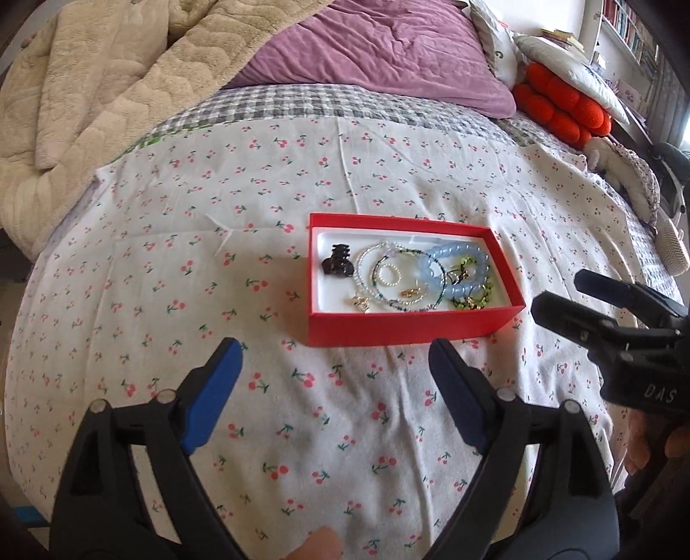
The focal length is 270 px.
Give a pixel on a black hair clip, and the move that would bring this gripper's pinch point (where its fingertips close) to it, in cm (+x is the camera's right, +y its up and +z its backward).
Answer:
(337, 259), offset (0.3, 4.4, -6.4)

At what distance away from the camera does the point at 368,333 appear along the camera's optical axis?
18.8 cm

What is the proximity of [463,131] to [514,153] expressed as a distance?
11.5 centimetres

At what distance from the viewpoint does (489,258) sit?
0.226 metres

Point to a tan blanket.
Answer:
[95,108]

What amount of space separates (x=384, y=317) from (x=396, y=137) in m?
0.305

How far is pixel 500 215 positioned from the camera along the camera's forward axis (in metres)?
0.302

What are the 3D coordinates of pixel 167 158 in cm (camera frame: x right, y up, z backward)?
(-24.2, 16.5, -30.7)

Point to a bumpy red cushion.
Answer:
(559, 116)

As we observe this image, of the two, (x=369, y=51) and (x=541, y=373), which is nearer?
(x=541, y=373)

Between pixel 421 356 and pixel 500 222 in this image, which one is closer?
pixel 421 356

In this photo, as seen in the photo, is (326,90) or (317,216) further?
(326,90)

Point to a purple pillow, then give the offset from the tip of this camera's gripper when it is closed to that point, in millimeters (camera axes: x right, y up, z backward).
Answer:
[388, 52], offset (130, 553, -326)

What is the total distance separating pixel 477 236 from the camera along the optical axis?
0.786 feet

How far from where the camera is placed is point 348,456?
15.9cm

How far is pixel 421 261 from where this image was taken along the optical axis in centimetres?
21.4

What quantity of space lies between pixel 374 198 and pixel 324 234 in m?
0.116

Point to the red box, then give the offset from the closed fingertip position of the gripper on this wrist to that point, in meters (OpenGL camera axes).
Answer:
(410, 325), offset (0.055, -0.004, -0.050)

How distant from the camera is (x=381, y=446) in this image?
16.5 cm

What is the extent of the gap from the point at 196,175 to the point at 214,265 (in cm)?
16.2

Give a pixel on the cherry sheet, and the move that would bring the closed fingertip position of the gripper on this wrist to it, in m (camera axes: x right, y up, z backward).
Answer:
(216, 267), offset (-0.108, 0.039, -0.099)

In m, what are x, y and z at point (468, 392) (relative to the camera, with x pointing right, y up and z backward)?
(0.045, -0.041, -0.074)

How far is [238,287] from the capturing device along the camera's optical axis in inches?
8.60
